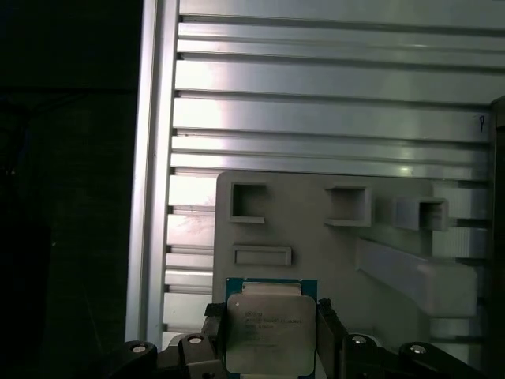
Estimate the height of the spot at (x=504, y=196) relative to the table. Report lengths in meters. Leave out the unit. 0.020
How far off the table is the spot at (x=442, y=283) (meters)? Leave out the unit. 0.147
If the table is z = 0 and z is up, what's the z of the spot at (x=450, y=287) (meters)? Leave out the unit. 0.147
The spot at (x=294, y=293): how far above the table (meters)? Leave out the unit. 0.167
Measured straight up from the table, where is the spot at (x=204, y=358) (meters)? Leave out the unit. 0.222
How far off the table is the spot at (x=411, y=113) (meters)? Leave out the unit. 0.000
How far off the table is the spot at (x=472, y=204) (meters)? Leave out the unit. 0.000
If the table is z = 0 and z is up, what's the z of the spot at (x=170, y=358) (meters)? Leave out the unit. 0.213
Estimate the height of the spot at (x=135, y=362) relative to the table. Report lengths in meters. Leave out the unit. 0.223
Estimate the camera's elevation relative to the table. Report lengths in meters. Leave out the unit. 0.320
